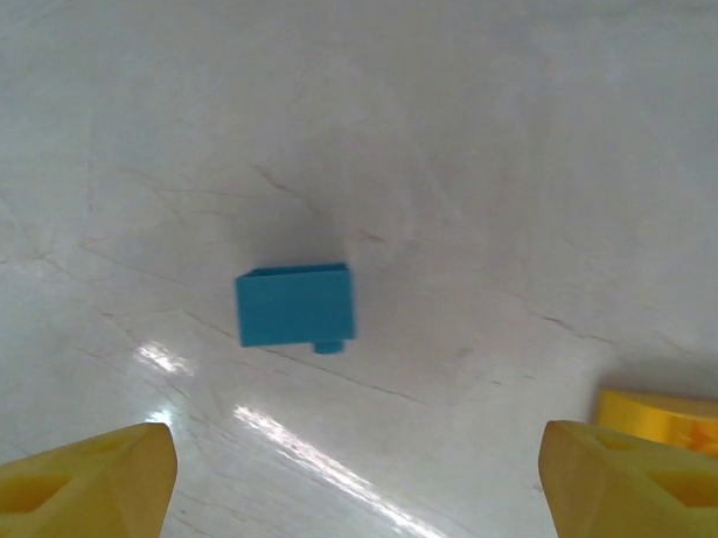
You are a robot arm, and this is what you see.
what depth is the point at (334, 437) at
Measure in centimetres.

16.1

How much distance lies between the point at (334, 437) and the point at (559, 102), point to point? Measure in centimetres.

13.9

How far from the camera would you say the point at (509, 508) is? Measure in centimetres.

16.7

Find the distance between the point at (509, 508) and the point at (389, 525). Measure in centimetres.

4.5

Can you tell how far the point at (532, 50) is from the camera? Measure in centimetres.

15.3

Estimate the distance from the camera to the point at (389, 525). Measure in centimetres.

16.5

